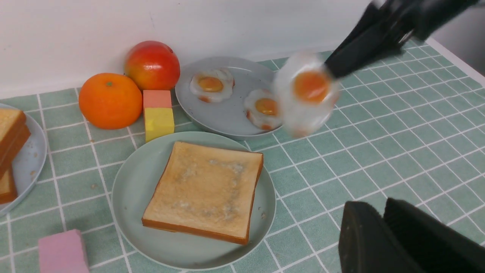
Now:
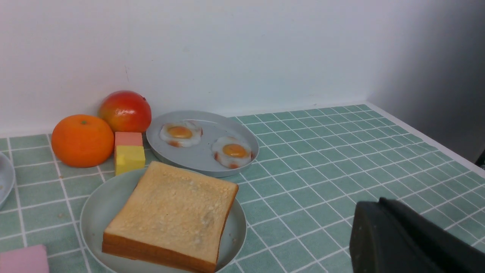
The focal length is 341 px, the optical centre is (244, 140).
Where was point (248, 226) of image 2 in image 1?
[278, 198]
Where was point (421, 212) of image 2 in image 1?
[466, 181]
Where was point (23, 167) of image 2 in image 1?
[54, 129]
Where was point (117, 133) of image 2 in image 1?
[145, 92]
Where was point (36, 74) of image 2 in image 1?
[56, 27]
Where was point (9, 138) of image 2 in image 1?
[39, 95]
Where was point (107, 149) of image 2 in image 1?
[135, 112]
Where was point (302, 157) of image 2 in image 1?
[342, 113]
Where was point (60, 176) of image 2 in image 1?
[90, 139]
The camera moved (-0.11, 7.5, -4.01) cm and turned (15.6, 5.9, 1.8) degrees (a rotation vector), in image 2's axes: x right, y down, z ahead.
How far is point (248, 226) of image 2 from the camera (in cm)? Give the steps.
Match in image 1: (278, 198)
Lens distortion: small
With the camera's turn undone = (278, 198) rotated by (-15.6, -5.9, -1.8) degrees = (248, 300)
Shift in y = 300 - 226 = 74 px
Pixels from centre = 300 - 140 = 160 px
Depth = (focal length * move down - pixels from centre * move ahead) / shift = (341 * 7.5 - 160 * (-4.01)) / 74 = (2557.5 - (-641.6)) / 74 = 3199.1 / 74 = 43.2 cm
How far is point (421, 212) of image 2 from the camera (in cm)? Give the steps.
Match in image 1: (466, 181)
Lens distortion: small
With the camera's turn undone = (466, 181) rotated by (-15.6, -5.9, -1.8) degrees = (434, 268)
Shift in y = 268 - 212 = 56 px
Pixels from centre = 268 - 140 = 128 px
Depth = (focal length * move down - pixels from centre * move ahead) / shift = (341 * 7.5 - 128 * (-4.01)) / 56 = (2557.5 - (-513.28)) / 56 = 3070.78 / 56 = 54.8 cm
